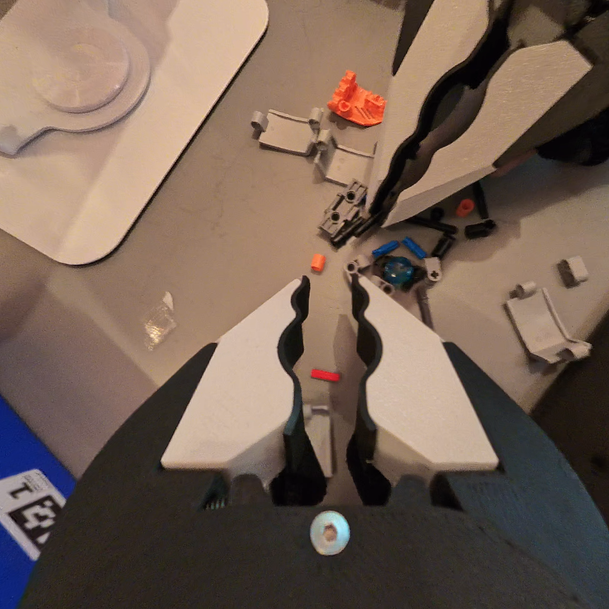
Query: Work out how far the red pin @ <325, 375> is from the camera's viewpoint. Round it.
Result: 17 cm.
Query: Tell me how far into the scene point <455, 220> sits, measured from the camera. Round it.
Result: 19 cm.
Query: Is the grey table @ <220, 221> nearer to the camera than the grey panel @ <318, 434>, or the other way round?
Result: The grey panel.
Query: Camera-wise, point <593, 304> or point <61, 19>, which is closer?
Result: Point <593, 304>.
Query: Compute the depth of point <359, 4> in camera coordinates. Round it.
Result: 22 cm.
